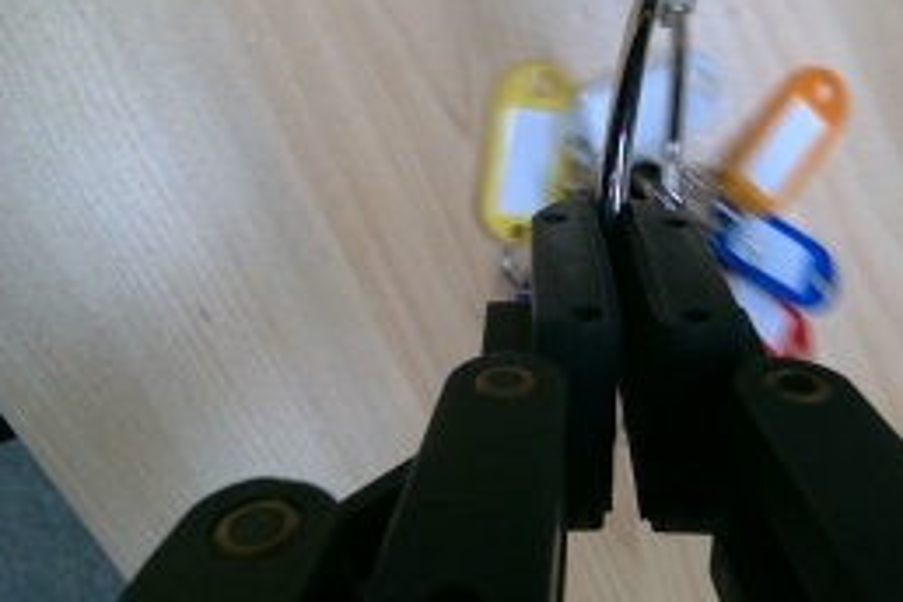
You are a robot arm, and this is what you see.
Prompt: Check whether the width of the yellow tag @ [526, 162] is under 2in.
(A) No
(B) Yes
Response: B

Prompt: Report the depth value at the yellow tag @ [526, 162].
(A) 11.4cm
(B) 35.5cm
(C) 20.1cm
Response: C

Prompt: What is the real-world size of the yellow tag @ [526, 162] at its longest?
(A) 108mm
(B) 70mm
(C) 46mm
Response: C

